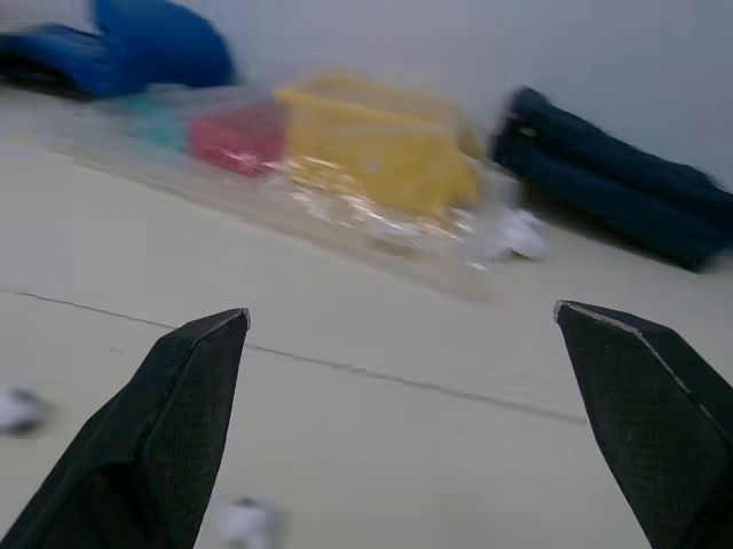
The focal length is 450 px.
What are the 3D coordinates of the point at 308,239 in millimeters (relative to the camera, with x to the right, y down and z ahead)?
(-51, -32, 373)

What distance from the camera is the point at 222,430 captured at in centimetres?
8.5

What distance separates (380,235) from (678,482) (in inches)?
13.15

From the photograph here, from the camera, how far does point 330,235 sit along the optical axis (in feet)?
1.255

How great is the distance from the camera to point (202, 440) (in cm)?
7.5

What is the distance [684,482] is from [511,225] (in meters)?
0.396

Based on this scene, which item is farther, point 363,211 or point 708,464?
point 363,211

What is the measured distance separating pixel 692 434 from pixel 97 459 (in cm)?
7.9

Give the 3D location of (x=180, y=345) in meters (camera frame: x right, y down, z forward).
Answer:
(-0.031, 0.011, 0.072)

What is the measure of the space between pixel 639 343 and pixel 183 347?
0.074 meters

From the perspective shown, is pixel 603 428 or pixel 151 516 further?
pixel 603 428

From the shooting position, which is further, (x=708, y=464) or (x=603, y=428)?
(x=603, y=428)

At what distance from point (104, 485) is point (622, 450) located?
81 millimetres

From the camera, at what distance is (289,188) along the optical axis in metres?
0.422

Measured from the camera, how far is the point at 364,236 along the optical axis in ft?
1.281

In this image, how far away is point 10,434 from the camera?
0.615 ft

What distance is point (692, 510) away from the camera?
6.0 centimetres

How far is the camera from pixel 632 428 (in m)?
0.074

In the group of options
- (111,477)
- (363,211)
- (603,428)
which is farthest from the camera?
(363,211)

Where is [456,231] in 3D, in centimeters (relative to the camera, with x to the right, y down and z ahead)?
(8.1, -4.3, 41.6)

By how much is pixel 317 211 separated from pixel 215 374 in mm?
333

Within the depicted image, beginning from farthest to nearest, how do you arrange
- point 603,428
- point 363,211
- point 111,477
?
point 363,211 > point 603,428 > point 111,477

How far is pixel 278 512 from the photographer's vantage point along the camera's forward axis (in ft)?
0.552
